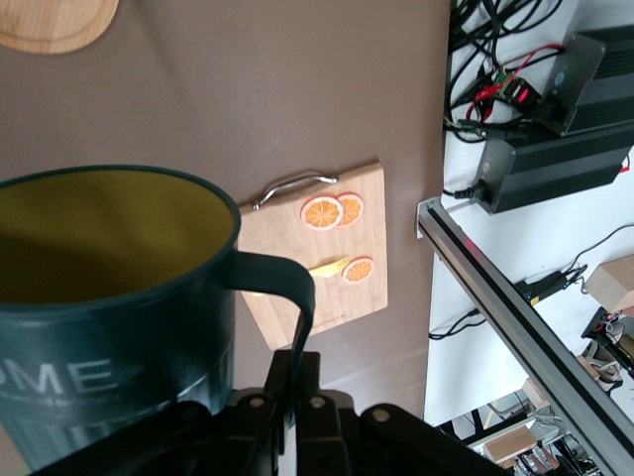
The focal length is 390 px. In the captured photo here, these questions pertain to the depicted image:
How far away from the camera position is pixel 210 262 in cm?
10.2

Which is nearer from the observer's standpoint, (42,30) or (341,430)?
(341,430)

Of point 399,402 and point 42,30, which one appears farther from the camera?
point 399,402

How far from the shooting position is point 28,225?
13.3 centimetres

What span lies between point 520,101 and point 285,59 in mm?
334

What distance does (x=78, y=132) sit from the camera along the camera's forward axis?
37.2 cm

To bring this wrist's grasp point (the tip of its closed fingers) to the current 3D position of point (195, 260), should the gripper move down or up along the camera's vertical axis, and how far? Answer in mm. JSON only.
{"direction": "up", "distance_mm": 55}

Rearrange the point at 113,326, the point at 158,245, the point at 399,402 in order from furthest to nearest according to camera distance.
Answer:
the point at 399,402, the point at 158,245, the point at 113,326

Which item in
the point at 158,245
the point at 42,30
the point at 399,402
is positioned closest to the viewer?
the point at 158,245

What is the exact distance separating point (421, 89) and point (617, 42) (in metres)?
0.236

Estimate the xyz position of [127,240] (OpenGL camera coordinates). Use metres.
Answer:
(-0.077, 0.001, -0.152)

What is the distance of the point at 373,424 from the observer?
10.6 centimetres

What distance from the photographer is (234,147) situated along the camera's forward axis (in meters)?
0.437

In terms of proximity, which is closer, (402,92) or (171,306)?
(171,306)

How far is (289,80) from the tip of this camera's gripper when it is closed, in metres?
0.337

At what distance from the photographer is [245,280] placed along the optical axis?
0.112 metres

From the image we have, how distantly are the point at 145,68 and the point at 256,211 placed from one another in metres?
0.198

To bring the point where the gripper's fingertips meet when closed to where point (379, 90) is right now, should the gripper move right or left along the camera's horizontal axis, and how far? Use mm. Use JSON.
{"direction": "right", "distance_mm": 80}

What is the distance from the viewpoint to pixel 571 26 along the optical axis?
0.480 meters

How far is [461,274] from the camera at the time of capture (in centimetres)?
52.9

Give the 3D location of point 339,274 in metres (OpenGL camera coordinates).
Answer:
(0.031, -0.052, -0.627)

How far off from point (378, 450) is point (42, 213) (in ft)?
0.449

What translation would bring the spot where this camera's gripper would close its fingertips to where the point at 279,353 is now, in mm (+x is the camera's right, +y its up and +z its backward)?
(-6, 17, 8)

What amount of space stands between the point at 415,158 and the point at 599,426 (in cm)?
36.3

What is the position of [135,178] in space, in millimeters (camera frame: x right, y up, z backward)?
(-68, 23, -140)

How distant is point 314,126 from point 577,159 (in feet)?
1.354

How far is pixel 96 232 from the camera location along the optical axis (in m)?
0.147
